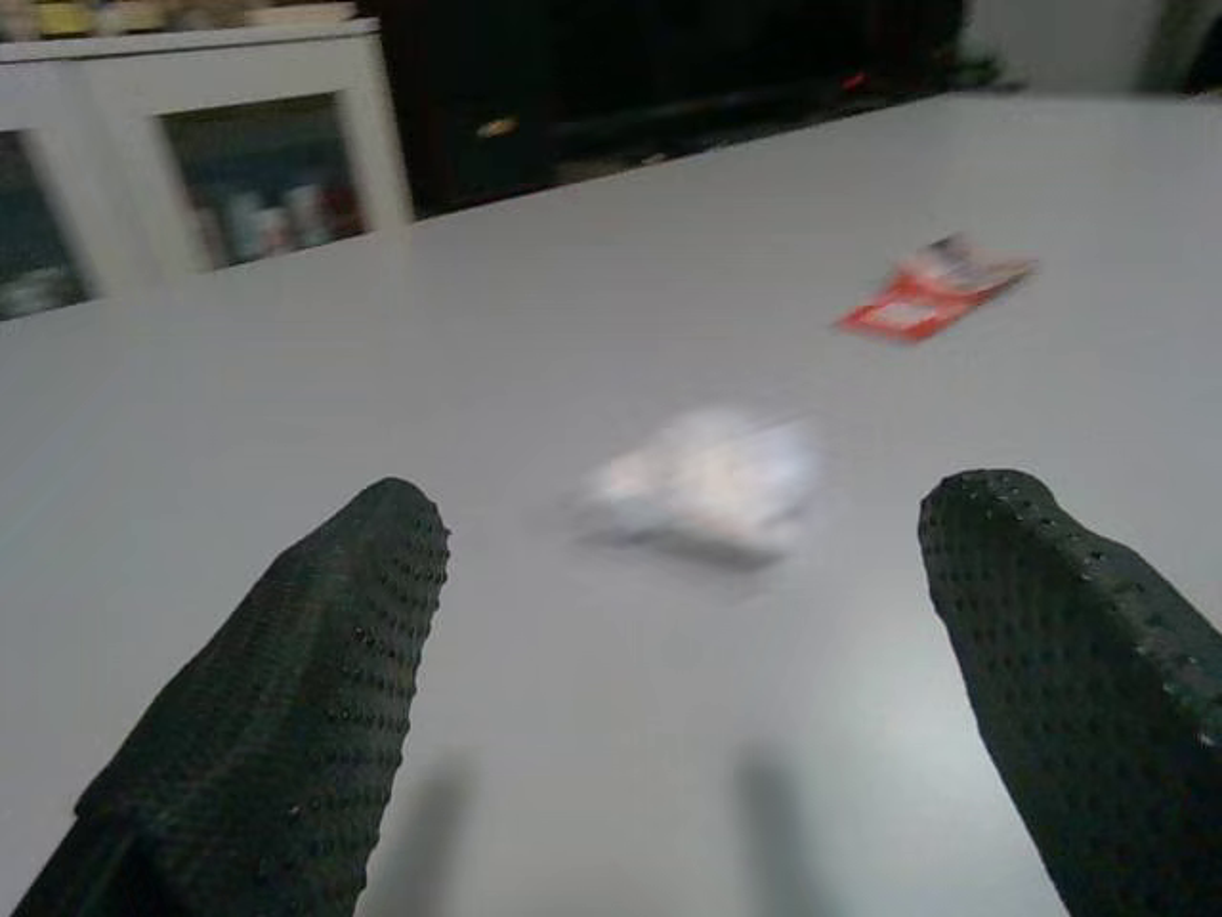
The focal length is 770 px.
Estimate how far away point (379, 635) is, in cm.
7.9
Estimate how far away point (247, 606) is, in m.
0.070
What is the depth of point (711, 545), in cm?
24.9
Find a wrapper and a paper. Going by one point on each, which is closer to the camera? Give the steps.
Wrapper: pixel (936, 291), depth ≈ 44.0 cm
Paper: pixel (707, 480), depth ≈ 24.3 cm
Depths: 24.3 < 44.0
Closer to the camera: paper
